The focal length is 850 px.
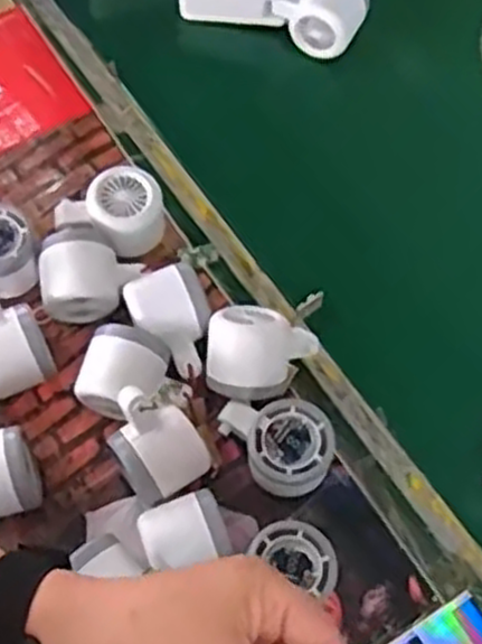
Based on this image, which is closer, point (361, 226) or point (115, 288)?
point (115, 288)

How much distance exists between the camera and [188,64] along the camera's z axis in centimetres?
86.8

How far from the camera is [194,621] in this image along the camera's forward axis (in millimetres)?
314

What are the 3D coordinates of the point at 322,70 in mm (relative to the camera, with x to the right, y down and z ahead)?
(77, -240, 837)

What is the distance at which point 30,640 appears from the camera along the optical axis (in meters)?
0.315

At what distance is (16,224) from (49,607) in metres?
0.378

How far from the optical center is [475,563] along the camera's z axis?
59.3 cm

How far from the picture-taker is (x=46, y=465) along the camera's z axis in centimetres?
60.4

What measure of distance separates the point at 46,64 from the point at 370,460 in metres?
0.466

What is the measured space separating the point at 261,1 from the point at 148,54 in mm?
136

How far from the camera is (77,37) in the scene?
790 millimetres

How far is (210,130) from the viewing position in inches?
34.34

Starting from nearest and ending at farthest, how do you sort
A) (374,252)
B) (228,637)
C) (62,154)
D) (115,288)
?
(228,637)
(115,288)
(62,154)
(374,252)

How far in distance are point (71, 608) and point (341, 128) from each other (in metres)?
0.624

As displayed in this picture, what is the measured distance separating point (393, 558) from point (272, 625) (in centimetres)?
27.8

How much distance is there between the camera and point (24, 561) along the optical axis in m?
0.335

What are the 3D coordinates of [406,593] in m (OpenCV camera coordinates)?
(0.114, 0.186, 0.576)

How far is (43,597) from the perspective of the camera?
32.0cm

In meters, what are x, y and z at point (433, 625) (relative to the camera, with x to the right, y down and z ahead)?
(0.130, 0.205, 0.566)

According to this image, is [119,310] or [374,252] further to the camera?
[374,252]

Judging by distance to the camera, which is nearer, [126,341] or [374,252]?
[126,341]

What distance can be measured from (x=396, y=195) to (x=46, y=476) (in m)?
0.438

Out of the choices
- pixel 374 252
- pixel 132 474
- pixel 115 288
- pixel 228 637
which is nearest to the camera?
pixel 228 637
